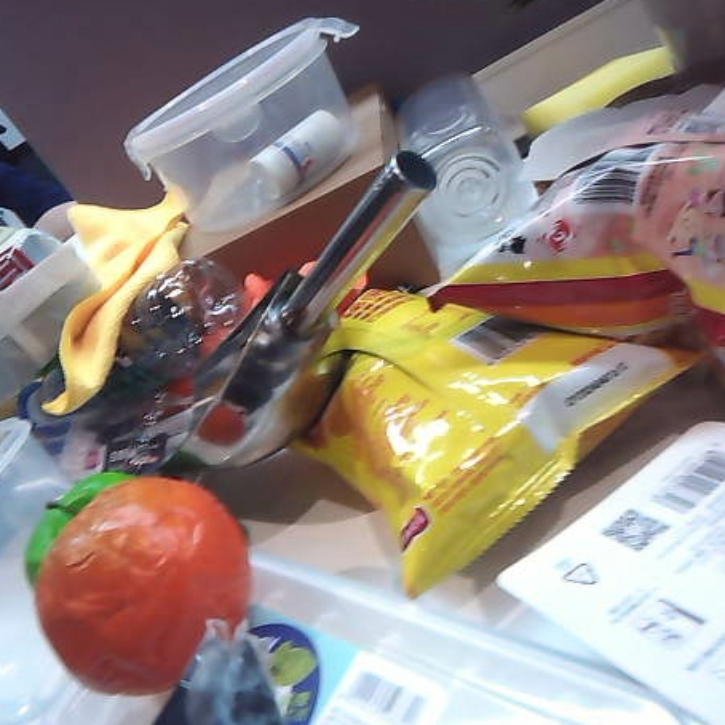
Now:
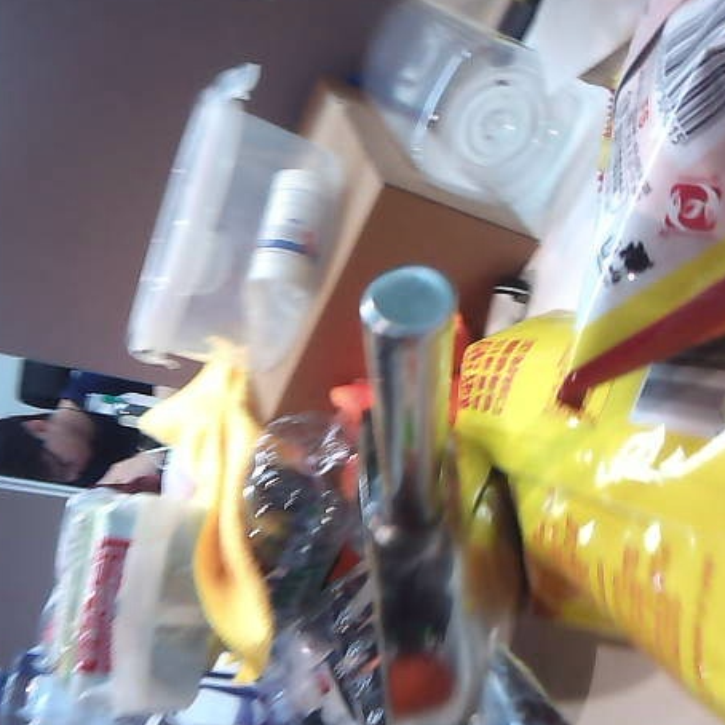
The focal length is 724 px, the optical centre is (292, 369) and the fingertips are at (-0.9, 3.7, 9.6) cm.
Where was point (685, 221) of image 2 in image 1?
[552, 240]
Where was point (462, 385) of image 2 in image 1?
[353, 306]
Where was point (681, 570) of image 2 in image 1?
[428, 410]
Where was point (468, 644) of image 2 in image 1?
[262, 424]
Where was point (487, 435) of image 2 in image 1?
[354, 330]
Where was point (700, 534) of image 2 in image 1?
[450, 398]
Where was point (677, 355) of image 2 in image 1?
[496, 319]
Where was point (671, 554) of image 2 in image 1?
[428, 402]
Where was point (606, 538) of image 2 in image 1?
[396, 388]
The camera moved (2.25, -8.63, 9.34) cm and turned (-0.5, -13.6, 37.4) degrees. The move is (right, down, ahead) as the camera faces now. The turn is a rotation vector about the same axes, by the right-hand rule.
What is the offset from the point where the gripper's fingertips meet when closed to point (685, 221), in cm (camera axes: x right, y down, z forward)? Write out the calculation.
Same point in image 1: (552, 240)
Lens distortion: small
With the camera's turn undone = (552, 240) rotated by (0.5, 13.6, -37.4) degrees = (600, 17)
Disparity in y = 17 - 221 = -204 px
Pixels from centre = 17 - 369 = -352 px
Depth = (focal length * move down - pixels from centre * move ahead) / disparity = (724 * (-8.63) - (-352) * 9.34) / (-204) = (-6248.12 - (-3287.68)) / (-204) = -2960.44 / (-204) = 14.5 cm
Right of the camera = (x - centre x) * depth / focal length = (685 - 292) * 14.5 / 724 = 7.9 cm
Down from the camera = (y - centre y) * depth / focal length = (221 - 369) * 14.5 / 724 = -3.0 cm
Offset = (right, down, depth) - fingertips = (7.9, -3.0, 14.5) - (-0.9, 3.7, 9.6) = (8.8, -6.7, 4.9) cm
Is that point where the fingertips would close? no
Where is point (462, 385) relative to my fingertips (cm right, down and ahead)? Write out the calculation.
Same point in image 1: (353, 306)
Lens distortion: small
With the camera's turn undone = (353, 306) rotated by (0.5, 13.6, -37.4) degrees = (464, 216)
Disparity in y = 216 - 385 = -169 px
Pixels from centre = 216 - 369 = -153 px
Depth = (focal length * move down - pixels from centre * move ahead) / disparity = (724 * (-8.63) - (-153) * 9.34) / (-169) = (-6248.12 - (-1429.02)) / (-169) = -4819.1 / (-169) = 28.5 cm
Right of the camera = (x - centre x) * depth / focal length = (462 - 292) * 28.5 / 724 = 6.7 cm
Down from the camera = (y - centre y) * depth / focal length = (385 - 369) * 28.5 / 724 = 0.6 cm
Offset = (right, down, depth) - fingertips = (6.7, 0.6, 28.5) - (-0.9, 3.7, 9.6) = (7.6, -3.1, 18.9) cm
Is that point where the fingertips would close? no
